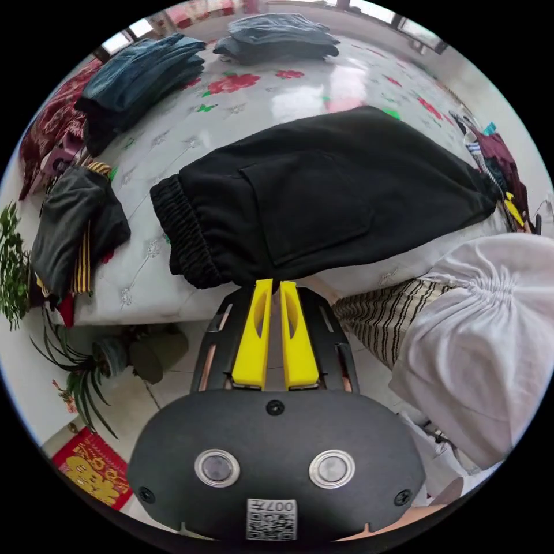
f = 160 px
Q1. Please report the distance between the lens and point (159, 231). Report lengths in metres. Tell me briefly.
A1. Somewhere near 0.225 metres.

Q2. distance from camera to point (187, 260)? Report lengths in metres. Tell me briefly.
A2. Estimated at 0.175 metres.

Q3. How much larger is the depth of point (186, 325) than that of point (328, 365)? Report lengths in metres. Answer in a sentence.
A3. It's 0.941 metres farther away.

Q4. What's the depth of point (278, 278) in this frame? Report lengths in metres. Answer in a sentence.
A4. That's 0.183 metres.

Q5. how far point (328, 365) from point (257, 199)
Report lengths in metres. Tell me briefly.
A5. About 0.185 metres apart.

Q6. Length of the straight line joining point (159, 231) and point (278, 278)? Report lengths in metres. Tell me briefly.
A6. About 0.223 metres.

